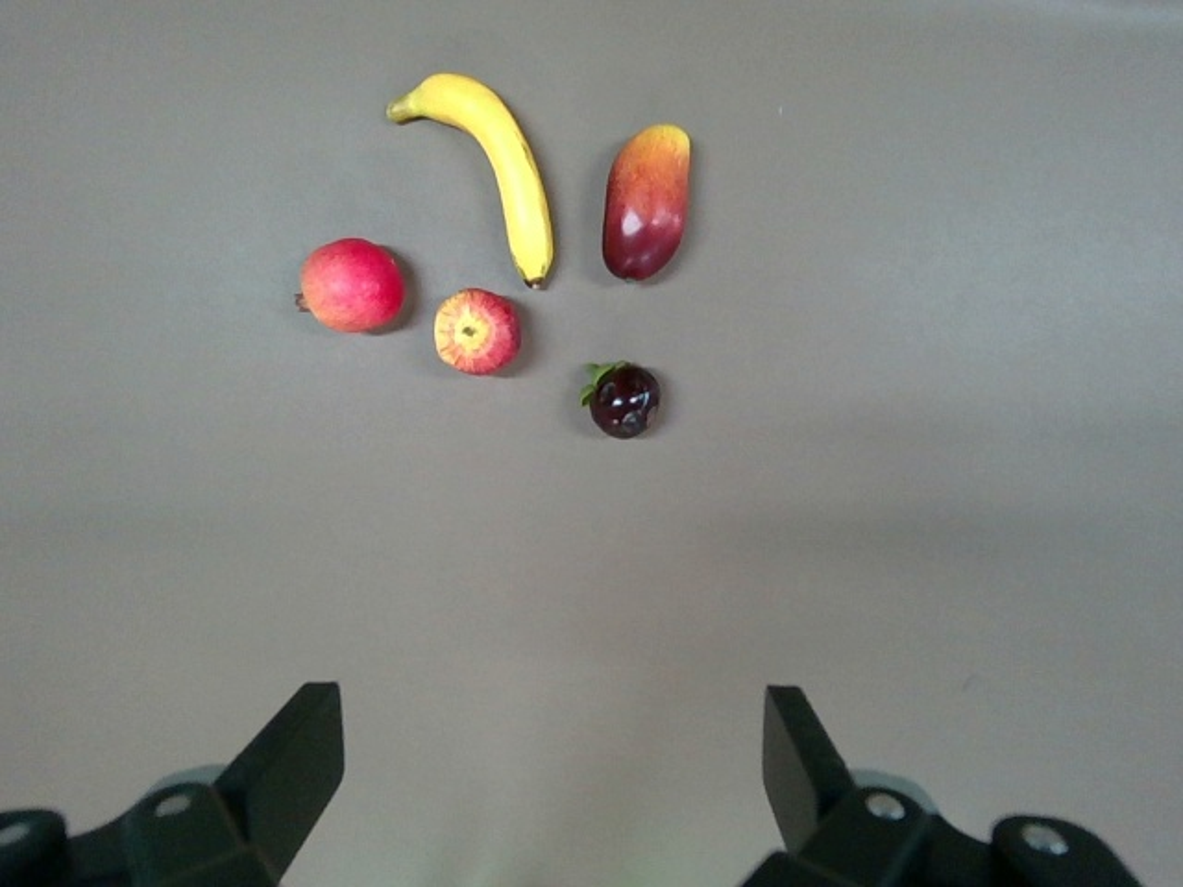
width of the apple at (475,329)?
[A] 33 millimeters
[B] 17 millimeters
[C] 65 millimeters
[C] 65 millimeters
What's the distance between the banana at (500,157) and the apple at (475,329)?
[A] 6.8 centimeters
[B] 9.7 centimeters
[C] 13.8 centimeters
[C] 13.8 centimeters
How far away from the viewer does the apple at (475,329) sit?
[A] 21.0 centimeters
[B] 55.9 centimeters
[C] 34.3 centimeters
[B] 55.9 centimeters
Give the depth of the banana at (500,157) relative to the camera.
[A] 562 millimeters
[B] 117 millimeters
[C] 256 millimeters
[A] 562 millimeters
